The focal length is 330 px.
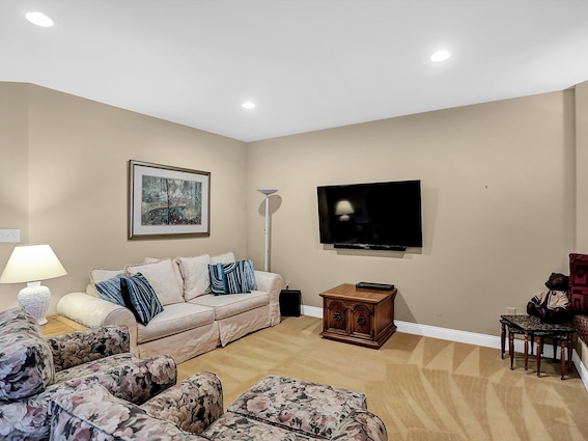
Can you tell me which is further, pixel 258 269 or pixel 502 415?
pixel 258 269

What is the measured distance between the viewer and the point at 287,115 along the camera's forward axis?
13.5 feet

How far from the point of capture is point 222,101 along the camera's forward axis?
3588 mm

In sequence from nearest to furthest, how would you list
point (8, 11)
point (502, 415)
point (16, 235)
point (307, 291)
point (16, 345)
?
point (16, 345) → point (8, 11) → point (502, 415) → point (16, 235) → point (307, 291)

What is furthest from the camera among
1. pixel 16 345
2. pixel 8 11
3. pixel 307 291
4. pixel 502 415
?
pixel 307 291

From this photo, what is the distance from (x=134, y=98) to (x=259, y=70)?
1.52 m

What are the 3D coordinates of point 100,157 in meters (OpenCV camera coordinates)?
(-2.12, -0.69, 3.61)

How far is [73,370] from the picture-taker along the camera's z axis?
1980mm

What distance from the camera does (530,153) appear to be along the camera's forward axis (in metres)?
3.46

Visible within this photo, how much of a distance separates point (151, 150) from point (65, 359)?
2.69 metres

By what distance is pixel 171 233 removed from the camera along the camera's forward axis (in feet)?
14.2

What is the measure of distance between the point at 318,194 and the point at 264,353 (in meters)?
2.22

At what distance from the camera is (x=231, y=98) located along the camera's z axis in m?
3.50

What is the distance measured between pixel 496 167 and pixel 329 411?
3.19m

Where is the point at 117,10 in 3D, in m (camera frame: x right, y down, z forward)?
(-1.08, -1.28, 2.01)

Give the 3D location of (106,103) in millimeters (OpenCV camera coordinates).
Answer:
(-2062, -1286, 3624)

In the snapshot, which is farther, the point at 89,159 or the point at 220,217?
the point at 220,217

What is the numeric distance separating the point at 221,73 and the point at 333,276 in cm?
299

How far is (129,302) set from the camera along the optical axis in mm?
3074

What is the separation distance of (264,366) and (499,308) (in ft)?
8.44

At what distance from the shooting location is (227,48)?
2.48 meters

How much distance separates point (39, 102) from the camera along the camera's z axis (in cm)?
313

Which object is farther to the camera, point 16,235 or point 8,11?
point 16,235
